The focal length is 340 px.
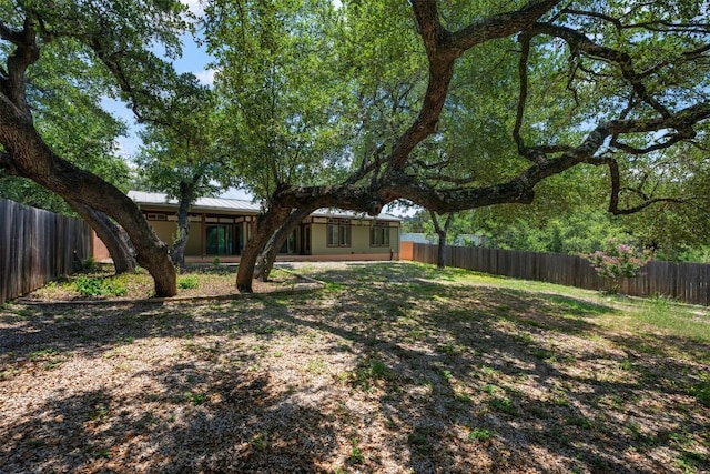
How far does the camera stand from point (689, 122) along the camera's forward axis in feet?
16.0

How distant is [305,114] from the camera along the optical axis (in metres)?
8.22

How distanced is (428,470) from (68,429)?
2517mm

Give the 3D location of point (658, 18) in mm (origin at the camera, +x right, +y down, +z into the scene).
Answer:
(4201, -3026, 4750)

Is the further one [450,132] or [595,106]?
[450,132]

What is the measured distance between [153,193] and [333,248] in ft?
33.0

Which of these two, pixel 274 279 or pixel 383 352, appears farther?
pixel 274 279

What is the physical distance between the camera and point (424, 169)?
1148 cm

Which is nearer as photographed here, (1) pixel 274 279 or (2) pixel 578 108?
(2) pixel 578 108

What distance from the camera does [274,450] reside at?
2.31 metres

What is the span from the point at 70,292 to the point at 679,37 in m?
11.5

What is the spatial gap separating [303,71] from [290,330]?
6.19 metres

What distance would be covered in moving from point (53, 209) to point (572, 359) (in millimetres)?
21658

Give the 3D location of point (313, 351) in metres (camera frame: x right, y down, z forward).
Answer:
(-0.51, 1.41, 4.22)

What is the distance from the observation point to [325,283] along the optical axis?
9.84m

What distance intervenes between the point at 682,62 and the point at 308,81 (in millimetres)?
6748

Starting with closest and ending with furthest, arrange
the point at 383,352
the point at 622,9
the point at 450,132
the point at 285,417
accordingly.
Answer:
the point at 285,417 < the point at 383,352 < the point at 622,9 < the point at 450,132

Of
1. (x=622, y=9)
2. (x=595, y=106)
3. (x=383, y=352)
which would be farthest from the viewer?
(x=595, y=106)

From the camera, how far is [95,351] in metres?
3.93

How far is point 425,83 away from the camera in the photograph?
32.3 ft

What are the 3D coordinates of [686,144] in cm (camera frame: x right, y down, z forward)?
(786, -218, 814)

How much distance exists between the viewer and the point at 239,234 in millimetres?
19109

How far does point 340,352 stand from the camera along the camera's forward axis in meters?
4.24
